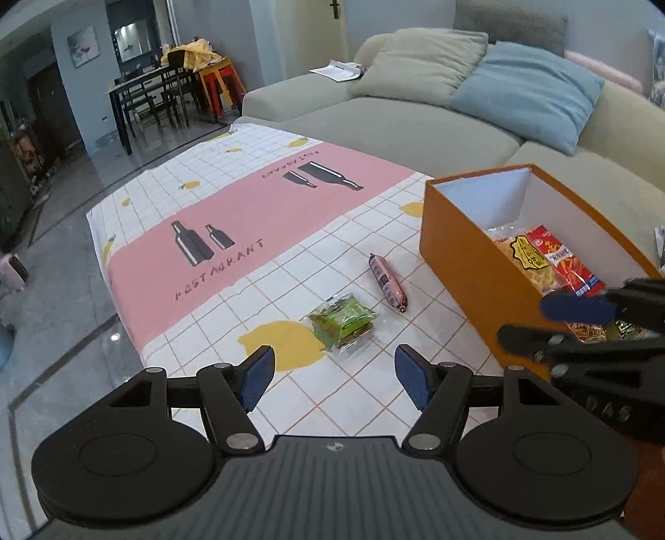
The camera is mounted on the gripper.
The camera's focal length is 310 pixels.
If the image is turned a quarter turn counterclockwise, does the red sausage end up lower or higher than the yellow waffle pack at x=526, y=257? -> lower
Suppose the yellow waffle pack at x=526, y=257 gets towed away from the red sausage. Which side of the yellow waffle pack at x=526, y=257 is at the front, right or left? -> right
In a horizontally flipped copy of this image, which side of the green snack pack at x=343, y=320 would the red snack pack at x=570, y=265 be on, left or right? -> left
